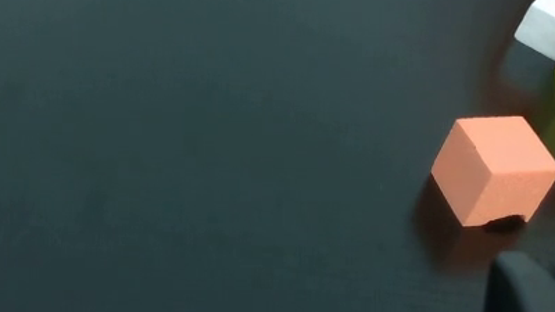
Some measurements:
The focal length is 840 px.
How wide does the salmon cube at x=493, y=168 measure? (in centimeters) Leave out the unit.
5.2

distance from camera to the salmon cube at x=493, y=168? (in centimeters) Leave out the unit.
38.7

